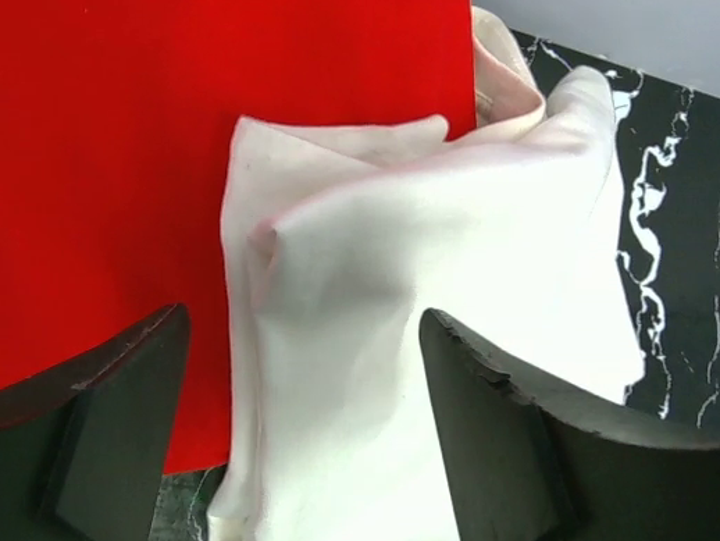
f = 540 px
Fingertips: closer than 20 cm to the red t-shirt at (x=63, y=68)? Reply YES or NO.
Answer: YES
